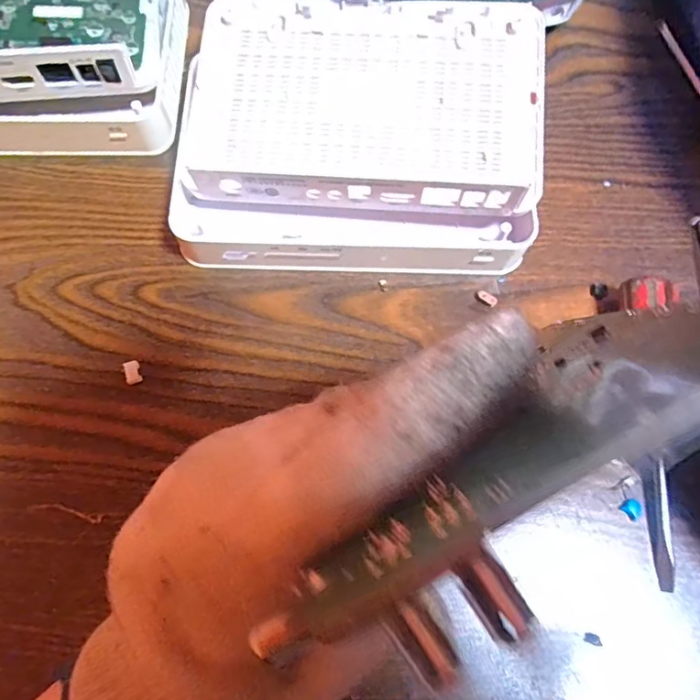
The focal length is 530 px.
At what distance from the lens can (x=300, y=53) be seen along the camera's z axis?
0.928ft

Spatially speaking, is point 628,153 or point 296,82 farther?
point 628,153

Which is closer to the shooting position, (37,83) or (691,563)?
(691,563)

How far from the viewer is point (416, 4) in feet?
0.932

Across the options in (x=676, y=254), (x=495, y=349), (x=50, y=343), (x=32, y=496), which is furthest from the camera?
(x=676, y=254)

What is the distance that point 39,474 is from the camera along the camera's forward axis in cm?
23.7

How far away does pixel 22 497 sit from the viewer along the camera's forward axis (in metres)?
0.232

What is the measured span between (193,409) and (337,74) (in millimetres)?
187

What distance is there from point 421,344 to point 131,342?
0.475 feet

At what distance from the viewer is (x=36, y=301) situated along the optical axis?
0.865 feet

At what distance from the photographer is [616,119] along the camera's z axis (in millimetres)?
317

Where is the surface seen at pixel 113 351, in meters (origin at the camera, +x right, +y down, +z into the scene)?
(-0.117, 0.001, 0.257)

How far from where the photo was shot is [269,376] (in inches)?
10.15

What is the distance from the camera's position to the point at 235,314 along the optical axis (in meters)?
0.268

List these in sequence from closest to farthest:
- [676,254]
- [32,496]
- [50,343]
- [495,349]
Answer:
1. [495,349]
2. [32,496]
3. [50,343]
4. [676,254]

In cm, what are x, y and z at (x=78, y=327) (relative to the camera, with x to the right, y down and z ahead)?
(-13.6, -1.1, 26.1)

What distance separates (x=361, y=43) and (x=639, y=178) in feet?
0.561

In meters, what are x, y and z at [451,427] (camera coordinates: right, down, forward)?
(0.022, 0.017, 0.114)

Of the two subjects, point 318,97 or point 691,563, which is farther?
point 318,97

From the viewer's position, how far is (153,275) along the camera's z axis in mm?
273

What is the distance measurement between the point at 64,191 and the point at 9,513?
168 mm

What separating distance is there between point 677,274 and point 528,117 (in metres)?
0.113

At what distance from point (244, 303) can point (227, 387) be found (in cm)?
4.5
